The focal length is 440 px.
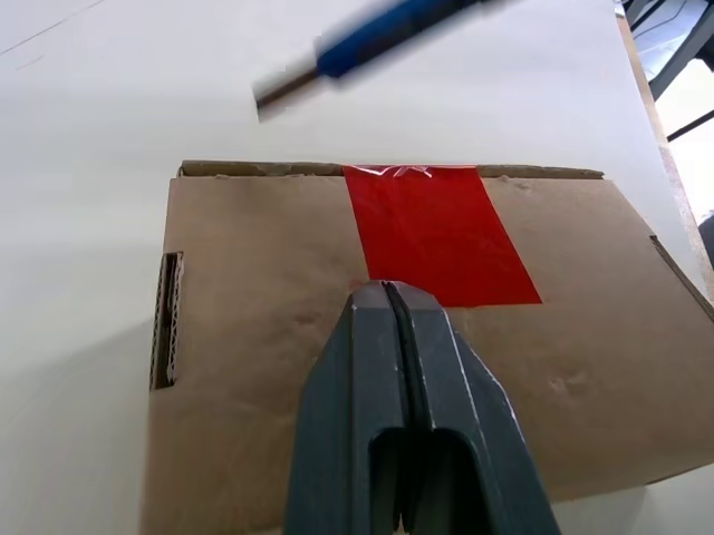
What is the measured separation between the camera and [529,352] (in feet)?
0.339

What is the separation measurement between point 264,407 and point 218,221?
5.2cm

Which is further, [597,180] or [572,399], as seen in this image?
[597,180]

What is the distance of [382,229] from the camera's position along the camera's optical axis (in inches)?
4.76

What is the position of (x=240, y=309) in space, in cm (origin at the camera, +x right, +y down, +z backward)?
(-2.6, 1.0, -9.8)

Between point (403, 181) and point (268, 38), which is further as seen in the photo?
point (268, 38)

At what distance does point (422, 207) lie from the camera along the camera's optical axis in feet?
0.421

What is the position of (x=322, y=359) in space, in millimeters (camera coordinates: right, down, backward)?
(-6, 17, -78)

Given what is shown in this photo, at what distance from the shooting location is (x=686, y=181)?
0.805 ft

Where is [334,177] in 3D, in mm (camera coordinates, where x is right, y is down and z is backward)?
(-7, -27, -131)

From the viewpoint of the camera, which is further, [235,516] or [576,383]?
[576,383]

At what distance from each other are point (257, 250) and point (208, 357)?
1.20 inches

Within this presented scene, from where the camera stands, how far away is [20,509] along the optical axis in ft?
0.372

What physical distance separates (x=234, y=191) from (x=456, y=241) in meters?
0.063

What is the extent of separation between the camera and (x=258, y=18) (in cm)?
28.4

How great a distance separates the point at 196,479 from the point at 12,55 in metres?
0.267

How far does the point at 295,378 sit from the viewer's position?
3.50 inches

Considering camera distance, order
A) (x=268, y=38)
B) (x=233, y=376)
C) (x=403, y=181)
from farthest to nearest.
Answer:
(x=268, y=38), (x=403, y=181), (x=233, y=376)

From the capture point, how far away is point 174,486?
75 millimetres

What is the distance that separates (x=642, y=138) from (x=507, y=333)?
9.00 inches

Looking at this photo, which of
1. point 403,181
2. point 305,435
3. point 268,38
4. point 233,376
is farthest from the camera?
point 268,38

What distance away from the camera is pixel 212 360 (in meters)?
0.090
